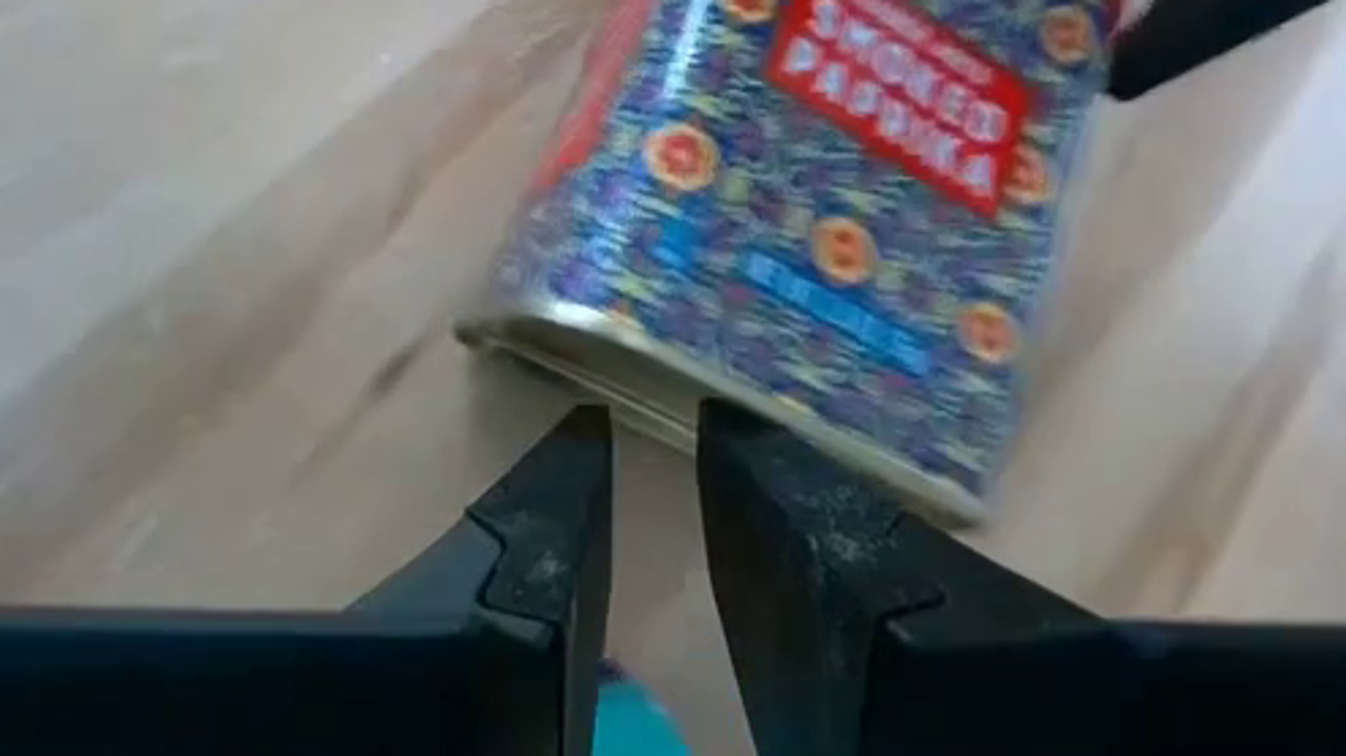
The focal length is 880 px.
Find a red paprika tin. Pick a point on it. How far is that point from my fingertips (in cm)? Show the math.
Where the fingertips would meet: at (642, 440), depth ≈ 11.0 cm
Red paprika tin: at (781, 251), depth ≈ 10.0 cm
Ahead = object depth - fingertip depth = 10.0 - 11.0 = -1.0 cm
Right of the fingertips ≈ 1.5 cm
Down from the fingertips ≈ -2.3 cm
Distance = sqrt(ahead^2 + right^2 + down^2) = sqrt((-1.0)^2 + 1.5^2 + (-2.3)^2) = 2.9 cm
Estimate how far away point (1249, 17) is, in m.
0.120
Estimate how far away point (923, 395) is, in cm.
10.4
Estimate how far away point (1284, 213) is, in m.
0.205
